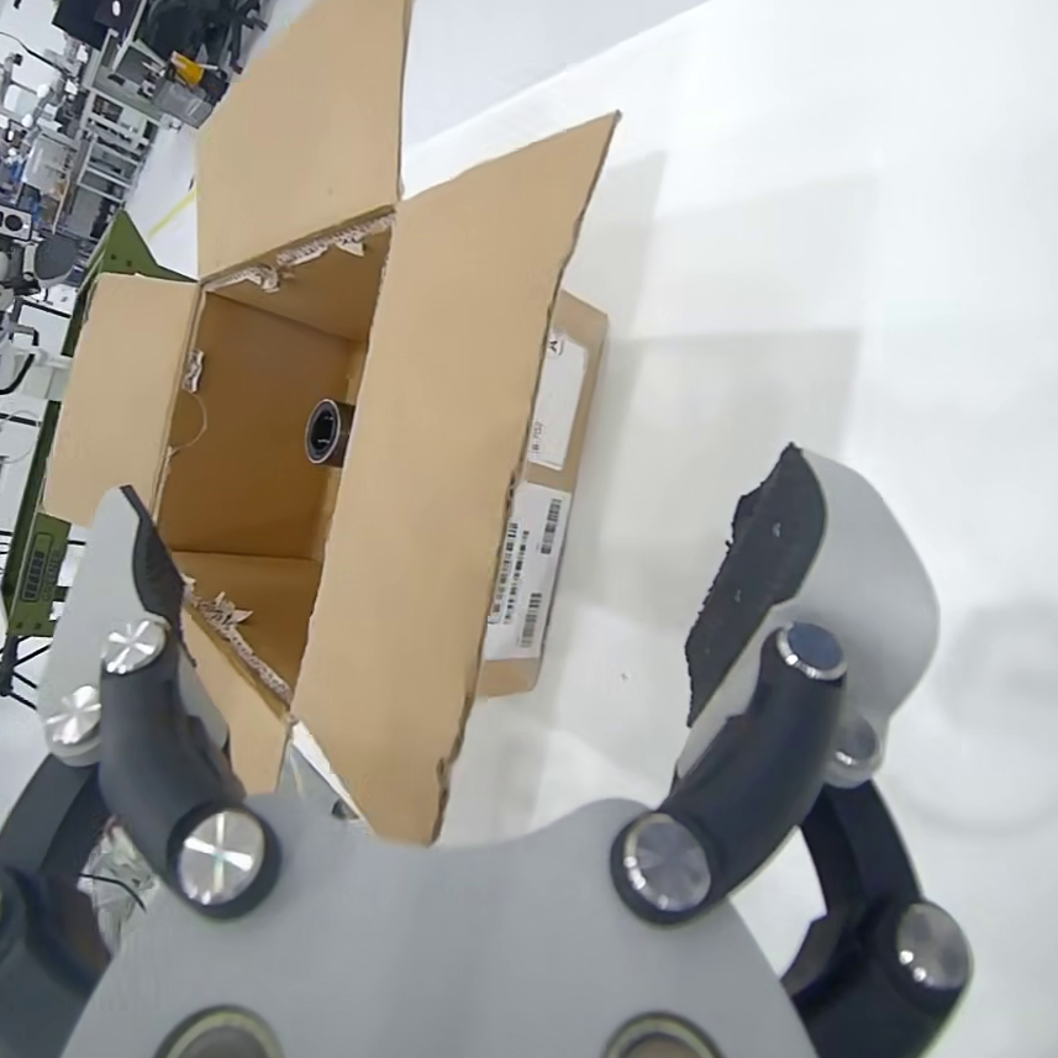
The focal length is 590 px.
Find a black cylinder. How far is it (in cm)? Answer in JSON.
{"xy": [331, 421], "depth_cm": 45.4}
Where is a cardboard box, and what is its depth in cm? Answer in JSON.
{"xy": [347, 588], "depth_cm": 22.8}
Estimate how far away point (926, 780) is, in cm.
20.9
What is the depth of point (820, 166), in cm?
27.7
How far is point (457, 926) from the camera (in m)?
0.052
